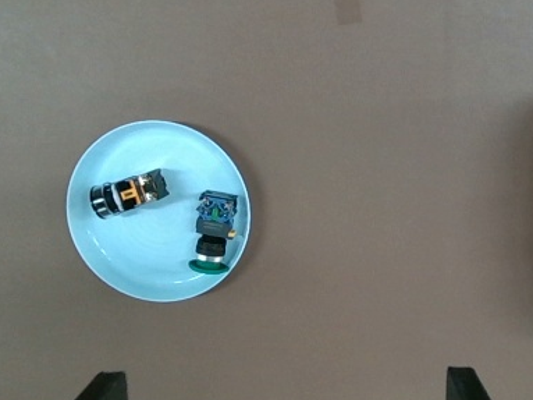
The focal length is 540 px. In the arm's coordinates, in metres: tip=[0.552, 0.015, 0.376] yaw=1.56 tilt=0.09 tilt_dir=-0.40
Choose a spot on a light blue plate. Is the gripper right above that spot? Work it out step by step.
Light blue plate: at (139, 250)
Going straight down, the gripper lands at: (326, 174)
Gap right in the image: about -0.194 m
Gap up in the image: about -0.074 m
Image right, in the arm's axes = (cos(yaw), sin(yaw)) = (cos(1.56), sin(1.56)) = (0.011, 1.000)
Image up, in the arm's axes = (-sin(yaw), cos(yaw)) = (-1.000, 0.011)
Move = gap right * image right + gap up * image up = -0.194 * (0.011, 1.000) + (-0.074) * (-1.000, 0.011) = (0.072, -0.195) m
Target = tip + move = (0.552, 0.015) + (0.072, -0.195) = (0.624, -0.180) m
Length of the move = sqrt(0.072^2 + (-0.195)^2) = 0.208 m
Lined up (within 0.02 m)? 0.208 >= 0.02, so no
